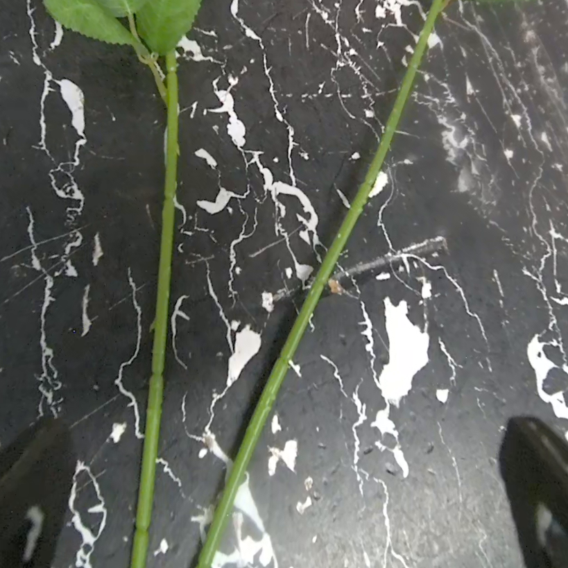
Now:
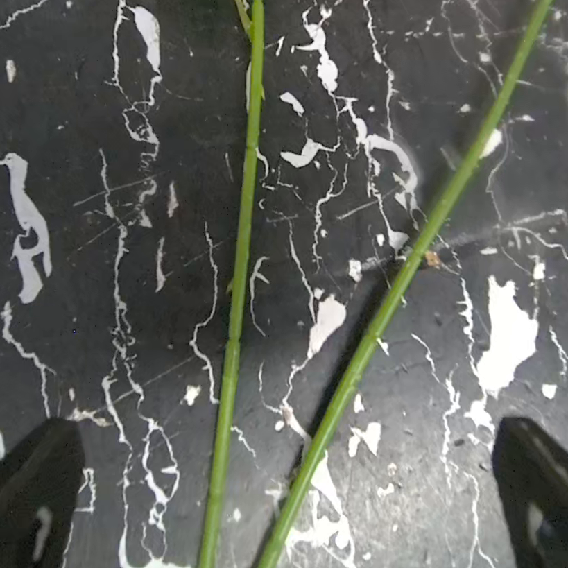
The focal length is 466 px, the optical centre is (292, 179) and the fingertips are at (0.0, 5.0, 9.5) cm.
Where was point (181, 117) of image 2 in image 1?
[104, 174]
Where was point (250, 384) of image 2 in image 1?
[174, 416]
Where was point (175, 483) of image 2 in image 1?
[102, 521]
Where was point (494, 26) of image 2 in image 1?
[375, 88]
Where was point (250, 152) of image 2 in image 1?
[168, 201]
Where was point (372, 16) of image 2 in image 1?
[272, 83]
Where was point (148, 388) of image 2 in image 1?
[75, 430]
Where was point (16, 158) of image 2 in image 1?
out of view
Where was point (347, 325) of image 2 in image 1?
[262, 352]
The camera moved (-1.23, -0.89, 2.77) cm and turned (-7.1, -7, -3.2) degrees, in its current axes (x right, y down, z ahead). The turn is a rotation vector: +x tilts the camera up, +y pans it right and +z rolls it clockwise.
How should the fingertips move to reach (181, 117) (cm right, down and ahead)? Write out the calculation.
In image 1: (104, 174)
Lens distortion: small
With the camera's turn undone = (104, 174) rotated by (7.1, 7, 3.2) degrees = (168, 109)
Disparity in x = 168 - 181 = -13 px
Pixels from centre = 168 - 292 = -124 px
Depth = (focal length · move right - pixels from centre · move ahead) / disparity = (466 · (-1.23) - (-124) · 2.77) / (-13) = (-573.18 - (-343.48)) / (-13) = -229.7 / (-13) = 17.7 cm
Right of the camera ≈ -4.2 cm
Down from the camera ≈ -2.2 cm
From the fingertips = (right, down, depth) - fingertips = (-4.2, -2.2, 17.7) - (0.0, 5.0, 9.5) = (-4.2, -7.2, 8.2) cm
Would closing now pinch that exact spot? no
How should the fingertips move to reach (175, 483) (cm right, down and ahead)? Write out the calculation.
In image 1: (102, 521)
Lens distortion: small
With the camera's turn undone = (102, 521) rotated by (7.1, 7, 3.2) degrees = (162, 420)
Disparity in y = 420 - 483 = -63 px
Pixels from centre = 420 - 179 = 241 px
Depth = (focal length · move down - pixels from centre · move ahead) / disparity = (466 · (-0.89) - 241 · 2.77) / (-63) = (-414.74 - 667.57) / (-63) = -1082.31 / (-63) = 17.2 cm
Right of the camera ≈ -4.3 cm
Down from the camera ≈ 10.6 cm
From the fingertips = (right, down, depth) - fingertips = (-4.3, 10.6, 17.2) - (0.0, 5.0, 9.5) = (-4.3, 5.6, 7.7) cm
Would closing now pinch that exact spot? no
